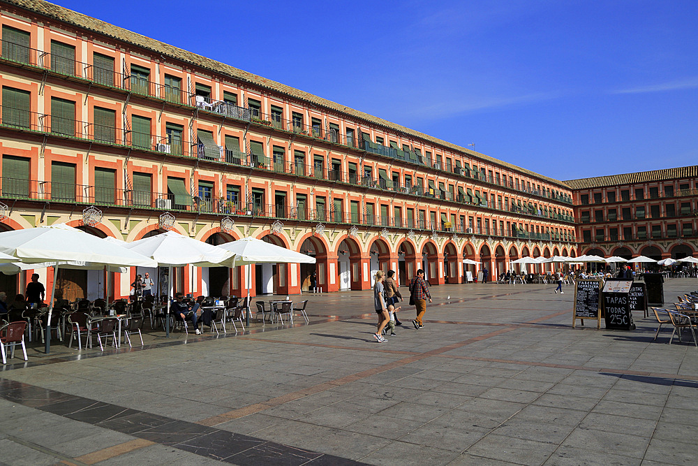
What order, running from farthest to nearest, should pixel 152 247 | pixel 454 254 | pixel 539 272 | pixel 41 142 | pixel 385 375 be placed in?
pixel 539 272 → pixel 454 254 → pixel 41 142 → pixel 152 247 → pixel 385 375

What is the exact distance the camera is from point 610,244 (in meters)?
73.5

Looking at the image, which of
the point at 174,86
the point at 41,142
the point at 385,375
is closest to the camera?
the point at 385,375

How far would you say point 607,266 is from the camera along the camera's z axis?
72.8m

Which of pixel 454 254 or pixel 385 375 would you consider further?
pixel 454 254

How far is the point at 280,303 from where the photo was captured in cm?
1691

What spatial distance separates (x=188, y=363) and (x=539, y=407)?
6086mm

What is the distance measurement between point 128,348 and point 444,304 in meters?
14.0

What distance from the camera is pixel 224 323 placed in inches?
563

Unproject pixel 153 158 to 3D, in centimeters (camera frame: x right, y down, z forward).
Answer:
(-1024, -389, 2598)

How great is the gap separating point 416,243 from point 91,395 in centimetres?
3760

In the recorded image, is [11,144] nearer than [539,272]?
Yes

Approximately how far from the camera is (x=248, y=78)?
104 feet

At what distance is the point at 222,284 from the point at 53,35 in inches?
636

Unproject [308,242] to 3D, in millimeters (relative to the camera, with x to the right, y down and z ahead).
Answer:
(-3082, 750, 38000)

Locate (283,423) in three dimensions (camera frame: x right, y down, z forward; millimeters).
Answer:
(-707, 2043, 5305)

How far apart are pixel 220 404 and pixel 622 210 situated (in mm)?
79500

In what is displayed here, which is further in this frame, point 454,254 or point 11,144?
point 454,254

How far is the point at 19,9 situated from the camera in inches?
851

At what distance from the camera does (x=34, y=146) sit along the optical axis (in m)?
21.8

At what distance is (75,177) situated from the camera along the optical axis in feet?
75.7

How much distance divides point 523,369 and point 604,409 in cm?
227

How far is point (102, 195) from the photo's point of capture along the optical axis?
23875mm
